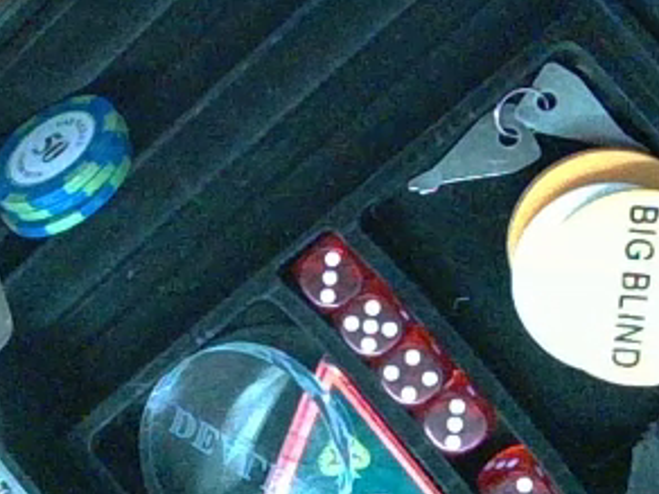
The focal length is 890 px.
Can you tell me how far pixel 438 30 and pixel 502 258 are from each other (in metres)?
0.062

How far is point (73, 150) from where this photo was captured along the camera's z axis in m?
0.227

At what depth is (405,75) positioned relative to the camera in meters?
0.230

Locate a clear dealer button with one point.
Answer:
(229,434)

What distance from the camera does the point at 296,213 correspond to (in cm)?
23.7

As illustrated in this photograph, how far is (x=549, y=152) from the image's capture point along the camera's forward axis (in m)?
0.232

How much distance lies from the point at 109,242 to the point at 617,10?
14.5 centimetres

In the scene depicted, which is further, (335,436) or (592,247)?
(335,436)

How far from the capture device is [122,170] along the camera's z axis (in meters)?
0.233

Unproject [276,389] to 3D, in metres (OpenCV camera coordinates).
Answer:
(-0.015, 0.038, 0.244)

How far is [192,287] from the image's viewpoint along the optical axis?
24.7cm

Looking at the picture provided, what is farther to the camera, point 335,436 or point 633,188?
point 335,436

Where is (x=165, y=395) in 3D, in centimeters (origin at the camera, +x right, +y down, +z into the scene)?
(-4.6, 4.1, 25.1)

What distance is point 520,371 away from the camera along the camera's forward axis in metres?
0.242

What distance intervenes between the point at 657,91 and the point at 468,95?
4.2cm

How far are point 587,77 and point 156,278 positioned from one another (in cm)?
12.7

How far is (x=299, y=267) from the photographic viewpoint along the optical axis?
0.761 feet
